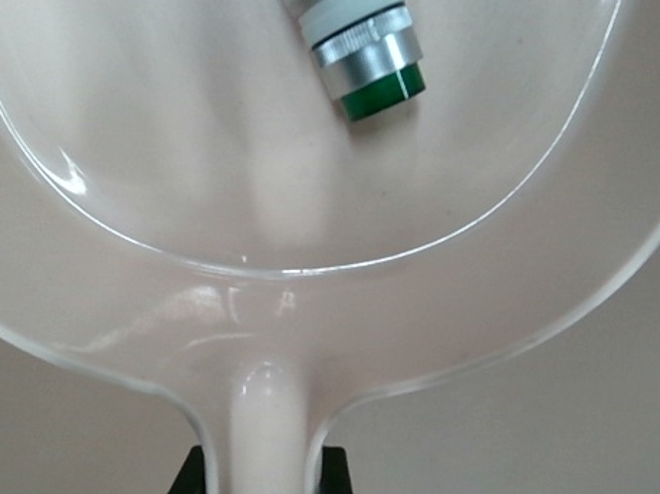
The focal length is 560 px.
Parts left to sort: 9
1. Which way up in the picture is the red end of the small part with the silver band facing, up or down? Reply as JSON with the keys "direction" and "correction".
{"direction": "down", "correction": "The end is green, not red."}
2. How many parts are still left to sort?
9 parts
3. What's the range from the camera to the white-grey component at pixel column 360, row 43? [m] Format: JSON
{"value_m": 0.159}
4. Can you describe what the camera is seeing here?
A pale, glossy, rounded pan-like dish with a handle fills most of the view, with a plain surface behind it. A small part with a green end, a silver band and a whitish section lies in it. Dark gripper tips show on either side of the handle at the bottom edge.
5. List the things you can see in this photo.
Pale pan-like dish, small multicoloured component, dark gripper tips
